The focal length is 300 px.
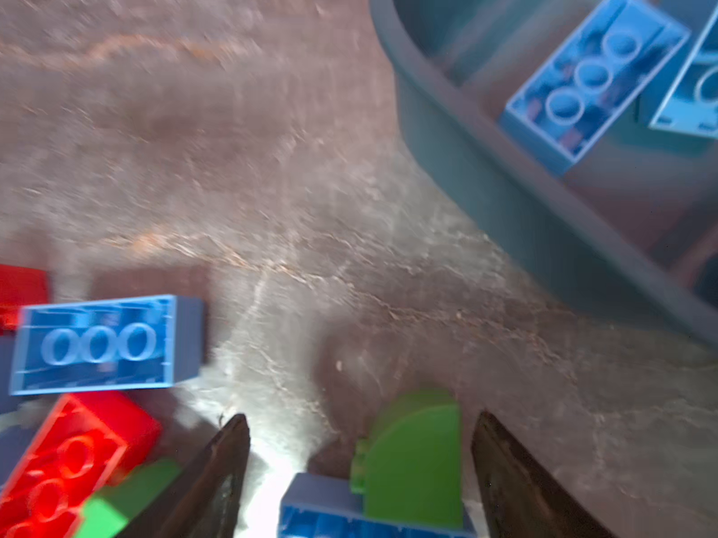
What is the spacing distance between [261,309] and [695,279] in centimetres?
17.3

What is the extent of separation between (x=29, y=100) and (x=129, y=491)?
0.656ft

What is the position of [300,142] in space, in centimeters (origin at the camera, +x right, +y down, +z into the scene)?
(-2.8, -5.8, 14.6)

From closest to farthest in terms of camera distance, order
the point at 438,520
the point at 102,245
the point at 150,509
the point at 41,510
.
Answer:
the point at 150,509, the point at 438,520, the point at 41,510, the point at 102,245

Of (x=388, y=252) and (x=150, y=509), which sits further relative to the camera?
(x=388, y=252)

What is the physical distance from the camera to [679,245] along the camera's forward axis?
12.1 cm

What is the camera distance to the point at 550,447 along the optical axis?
0.388 feet

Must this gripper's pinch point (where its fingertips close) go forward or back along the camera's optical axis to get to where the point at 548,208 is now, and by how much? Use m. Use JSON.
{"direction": "back", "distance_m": 0.029}

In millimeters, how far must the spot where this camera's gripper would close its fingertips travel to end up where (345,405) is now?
32

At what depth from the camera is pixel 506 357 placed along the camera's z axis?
12.4 cm

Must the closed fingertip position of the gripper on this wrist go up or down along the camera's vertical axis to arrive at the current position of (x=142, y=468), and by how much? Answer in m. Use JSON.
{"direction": "down", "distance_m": 0.025}

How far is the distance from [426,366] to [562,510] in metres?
0.067

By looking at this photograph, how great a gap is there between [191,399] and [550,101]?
0.606 feet

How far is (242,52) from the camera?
0.516 ft

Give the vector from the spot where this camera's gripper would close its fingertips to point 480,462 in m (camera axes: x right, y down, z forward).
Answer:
(0.038, 0.006, -0.004)

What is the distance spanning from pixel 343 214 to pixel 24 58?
20.9cm

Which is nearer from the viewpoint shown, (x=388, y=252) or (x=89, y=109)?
(x=388, y=252)

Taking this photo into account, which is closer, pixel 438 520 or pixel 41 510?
pixel 438 520

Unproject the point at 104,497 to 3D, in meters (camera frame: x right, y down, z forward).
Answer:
(-0.084, 0.071, 0.101)

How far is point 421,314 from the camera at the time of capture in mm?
130

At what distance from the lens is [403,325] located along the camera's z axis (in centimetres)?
13.0

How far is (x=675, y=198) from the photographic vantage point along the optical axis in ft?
0.406

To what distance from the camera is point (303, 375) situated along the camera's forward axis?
0.130 meters

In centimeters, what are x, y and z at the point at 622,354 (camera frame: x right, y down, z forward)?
(10.4, 3.2, 12.1)

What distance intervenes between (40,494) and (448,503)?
0.145 m

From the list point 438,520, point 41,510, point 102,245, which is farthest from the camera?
point 102,245

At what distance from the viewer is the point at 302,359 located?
0.131 metres
